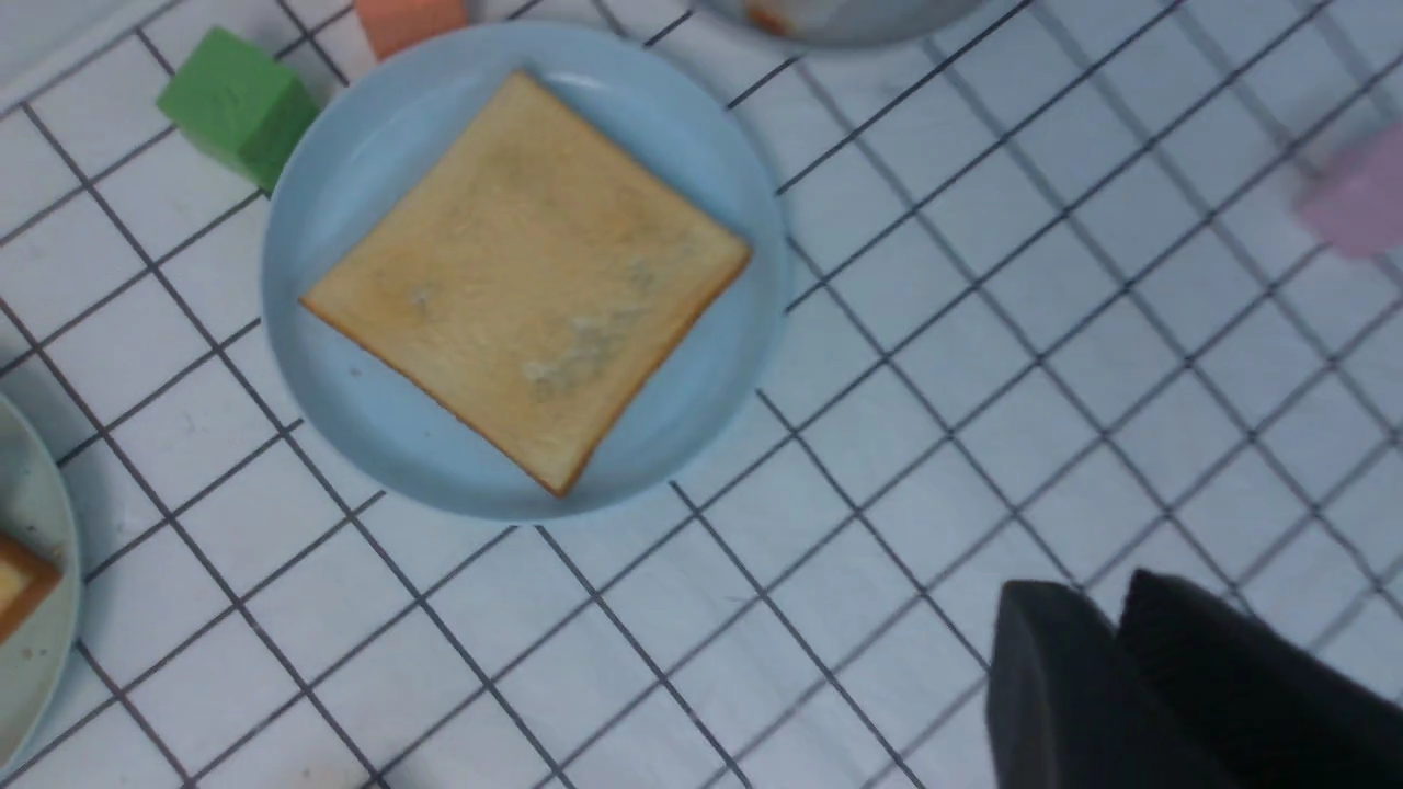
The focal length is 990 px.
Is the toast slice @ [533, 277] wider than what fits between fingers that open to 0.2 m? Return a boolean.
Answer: False
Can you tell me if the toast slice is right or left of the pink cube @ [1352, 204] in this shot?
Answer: Left.
